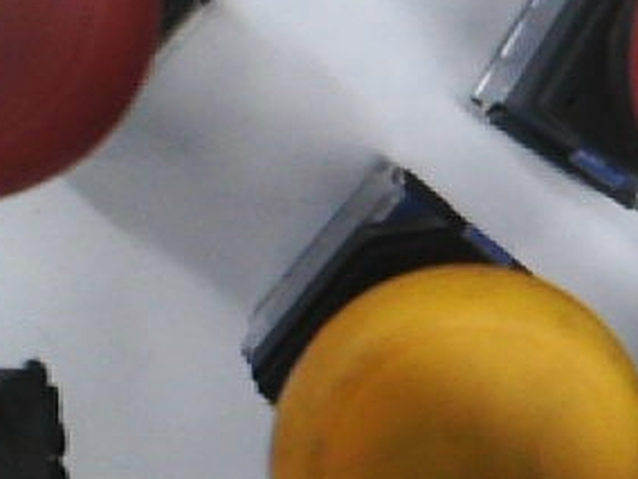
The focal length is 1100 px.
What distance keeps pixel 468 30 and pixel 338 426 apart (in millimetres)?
89

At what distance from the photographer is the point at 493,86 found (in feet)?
0.546

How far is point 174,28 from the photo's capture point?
14.3 cm

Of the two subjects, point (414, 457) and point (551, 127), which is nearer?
point (414, 457)

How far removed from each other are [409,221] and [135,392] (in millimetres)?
58

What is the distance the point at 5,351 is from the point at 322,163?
57mm

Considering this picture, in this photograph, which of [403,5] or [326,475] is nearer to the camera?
[326,475]

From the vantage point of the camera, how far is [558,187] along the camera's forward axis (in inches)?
7.04

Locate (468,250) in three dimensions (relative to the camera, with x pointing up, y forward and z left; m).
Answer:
(-0.002, 0.145, -0.020)

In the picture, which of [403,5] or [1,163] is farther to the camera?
[403,5]

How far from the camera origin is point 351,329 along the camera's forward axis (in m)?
0.106

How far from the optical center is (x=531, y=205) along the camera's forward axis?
0.587ft

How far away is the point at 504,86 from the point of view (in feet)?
0.517

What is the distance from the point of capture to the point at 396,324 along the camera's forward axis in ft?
0.342

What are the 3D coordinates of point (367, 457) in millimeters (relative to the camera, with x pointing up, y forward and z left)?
(-20, 105, -5)

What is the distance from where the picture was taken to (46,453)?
0.386 feet

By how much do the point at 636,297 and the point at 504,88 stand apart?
0.049 meters

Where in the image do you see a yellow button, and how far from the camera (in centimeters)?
(461, 457), 10.5 centimeters
